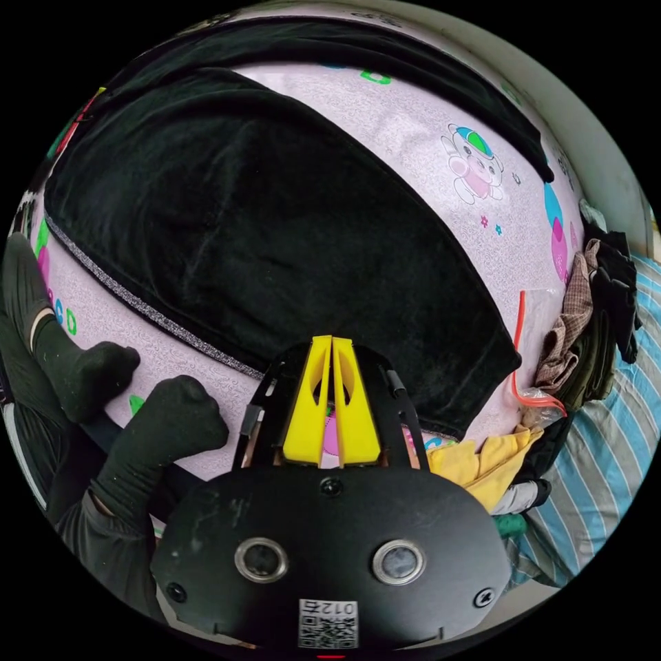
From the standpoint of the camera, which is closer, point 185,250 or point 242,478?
point 242,478

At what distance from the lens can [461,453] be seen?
1.107 feet

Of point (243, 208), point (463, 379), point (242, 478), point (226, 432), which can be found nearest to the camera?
point (242, 478)

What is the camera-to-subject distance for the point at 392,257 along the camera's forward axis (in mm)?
196

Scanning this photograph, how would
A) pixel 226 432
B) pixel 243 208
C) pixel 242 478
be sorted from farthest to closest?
pixel 226 432
pixel 243 208
pixel 242 478

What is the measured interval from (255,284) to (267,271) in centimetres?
1.8

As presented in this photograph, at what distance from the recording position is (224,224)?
156 millimetres

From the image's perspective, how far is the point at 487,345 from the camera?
26.1 cm

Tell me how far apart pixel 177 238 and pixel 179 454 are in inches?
10.91

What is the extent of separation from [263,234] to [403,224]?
0.497 feet

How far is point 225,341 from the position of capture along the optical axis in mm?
189

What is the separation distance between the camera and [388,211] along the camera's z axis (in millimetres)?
180

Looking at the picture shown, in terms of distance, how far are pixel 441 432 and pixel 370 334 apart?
0.815 feet

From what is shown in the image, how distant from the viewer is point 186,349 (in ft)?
0.636

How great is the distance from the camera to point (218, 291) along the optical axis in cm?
17.5

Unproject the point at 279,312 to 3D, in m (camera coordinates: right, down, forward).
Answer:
(-0.055, -0.025, 0.193)

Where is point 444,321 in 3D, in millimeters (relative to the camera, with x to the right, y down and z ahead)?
(150, -20, 232)

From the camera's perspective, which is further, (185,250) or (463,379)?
(463,379)

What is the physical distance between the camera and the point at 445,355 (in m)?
0.249

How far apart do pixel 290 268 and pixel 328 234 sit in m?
0.052

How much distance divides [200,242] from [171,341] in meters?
0.124

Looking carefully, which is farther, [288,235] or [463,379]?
[463,379]

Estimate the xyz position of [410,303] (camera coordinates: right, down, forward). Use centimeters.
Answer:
(9.3, -3.9, 21.6)
